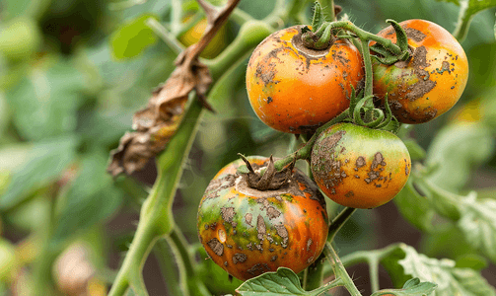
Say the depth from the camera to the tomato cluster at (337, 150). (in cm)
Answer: Roughly 32.4 centimeters from the viewpoint.
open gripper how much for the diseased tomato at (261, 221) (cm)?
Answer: That'd be about 6.6 centimeters.
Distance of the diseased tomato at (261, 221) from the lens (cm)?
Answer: Approximately 33.4 centimeters.
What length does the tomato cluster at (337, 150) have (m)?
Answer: My estimate is 0.163 meters.
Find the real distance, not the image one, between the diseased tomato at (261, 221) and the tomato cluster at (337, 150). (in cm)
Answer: About 5.2 centimeters.
